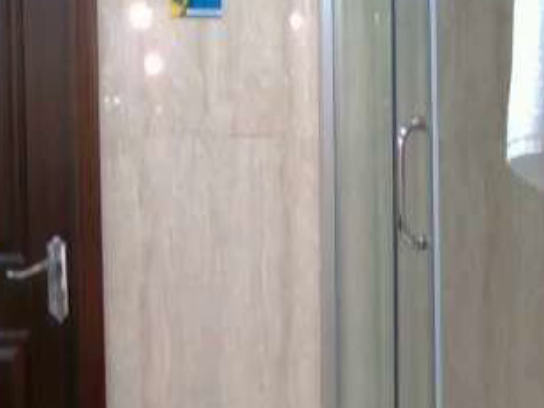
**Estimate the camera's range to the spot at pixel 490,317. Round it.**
1.5 metres

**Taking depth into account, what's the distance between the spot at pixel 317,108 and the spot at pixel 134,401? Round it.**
0.7 metres

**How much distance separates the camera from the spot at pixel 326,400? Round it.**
1.4 metres

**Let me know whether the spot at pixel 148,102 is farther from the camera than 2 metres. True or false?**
False

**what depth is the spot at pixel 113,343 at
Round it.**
1.3 metres

